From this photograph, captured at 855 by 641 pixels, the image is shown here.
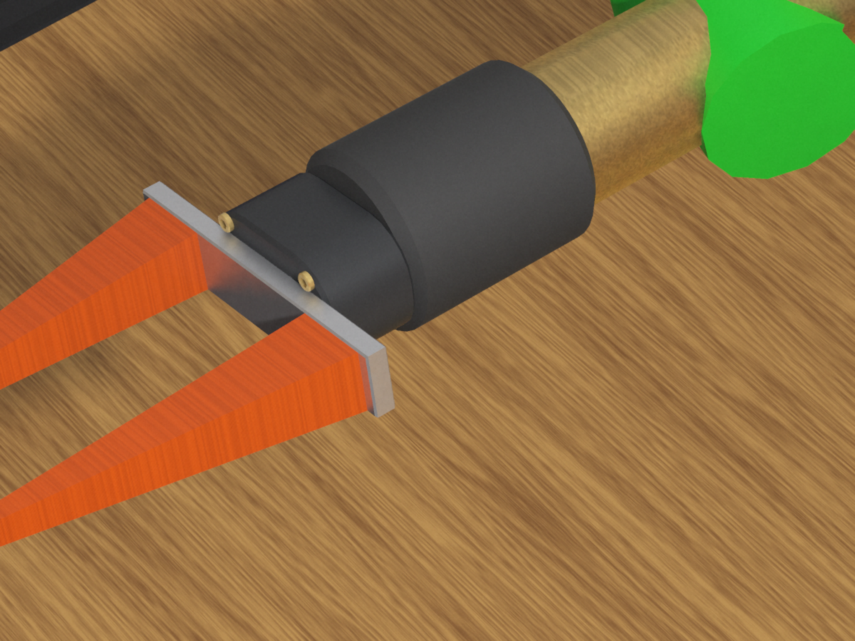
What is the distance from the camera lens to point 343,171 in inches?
31.92

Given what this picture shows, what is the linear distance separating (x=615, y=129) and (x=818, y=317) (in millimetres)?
420

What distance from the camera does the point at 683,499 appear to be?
118.5 cm

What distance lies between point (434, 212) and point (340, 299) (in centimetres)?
3.3

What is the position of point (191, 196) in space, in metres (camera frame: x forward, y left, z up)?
(1.292, 0.092, 0.048)

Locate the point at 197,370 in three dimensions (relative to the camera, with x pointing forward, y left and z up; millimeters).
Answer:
(1232, 85, -19)

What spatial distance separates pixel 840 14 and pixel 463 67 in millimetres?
500

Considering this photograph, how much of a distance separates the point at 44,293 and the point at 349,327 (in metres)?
0.081

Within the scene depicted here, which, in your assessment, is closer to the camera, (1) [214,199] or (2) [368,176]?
(2) [368,176]

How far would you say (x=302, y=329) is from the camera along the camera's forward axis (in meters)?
0.786

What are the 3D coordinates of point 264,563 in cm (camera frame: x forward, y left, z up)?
(117.1, 5.7, -8.6)

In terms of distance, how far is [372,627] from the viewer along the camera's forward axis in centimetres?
115.1

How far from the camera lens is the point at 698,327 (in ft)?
4.069

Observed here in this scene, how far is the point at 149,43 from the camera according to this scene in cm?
135.0

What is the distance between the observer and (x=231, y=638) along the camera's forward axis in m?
1.149

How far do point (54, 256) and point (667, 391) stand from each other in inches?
9.53

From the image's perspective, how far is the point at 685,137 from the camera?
0.852 metres

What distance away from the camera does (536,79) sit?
0.830 metres

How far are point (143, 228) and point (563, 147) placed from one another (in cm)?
10.6
